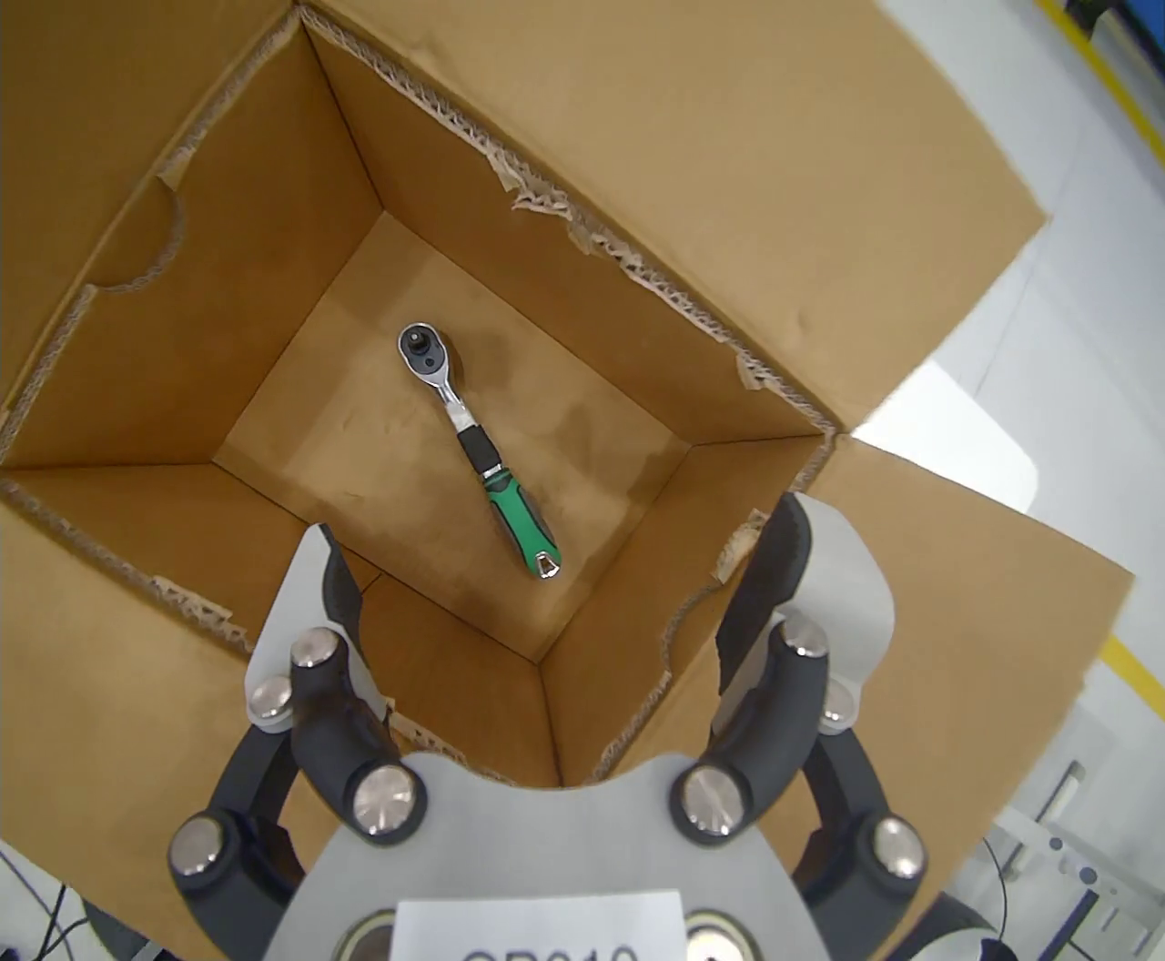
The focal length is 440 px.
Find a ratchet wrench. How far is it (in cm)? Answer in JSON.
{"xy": [479, 449], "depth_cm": 31.3}
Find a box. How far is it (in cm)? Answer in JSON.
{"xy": [271, 271], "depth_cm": 24.0}
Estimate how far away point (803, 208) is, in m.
0.17
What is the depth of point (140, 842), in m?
0.15
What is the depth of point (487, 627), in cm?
34.1
